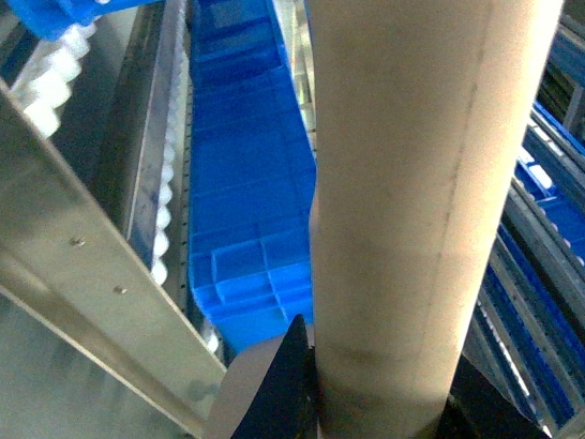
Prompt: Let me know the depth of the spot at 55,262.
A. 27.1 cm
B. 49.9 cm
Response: A

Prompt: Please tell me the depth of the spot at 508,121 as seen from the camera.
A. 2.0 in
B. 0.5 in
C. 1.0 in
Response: A

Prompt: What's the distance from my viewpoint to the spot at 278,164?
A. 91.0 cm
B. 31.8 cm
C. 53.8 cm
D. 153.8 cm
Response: C

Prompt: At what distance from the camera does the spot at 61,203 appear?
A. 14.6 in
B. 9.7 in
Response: B

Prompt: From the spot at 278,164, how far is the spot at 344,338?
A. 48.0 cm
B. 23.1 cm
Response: A

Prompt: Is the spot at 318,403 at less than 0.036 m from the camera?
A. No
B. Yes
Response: A

